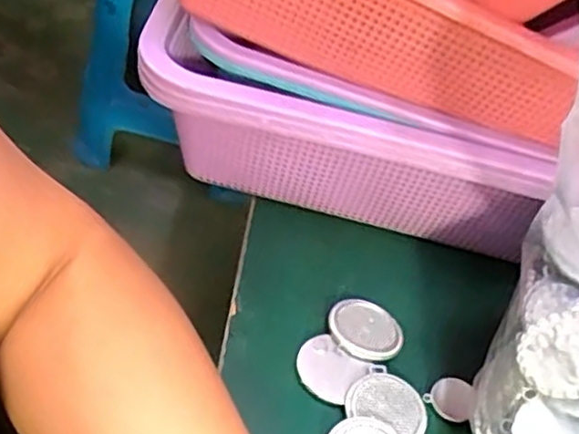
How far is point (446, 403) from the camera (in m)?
0.338
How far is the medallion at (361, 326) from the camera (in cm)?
35.9
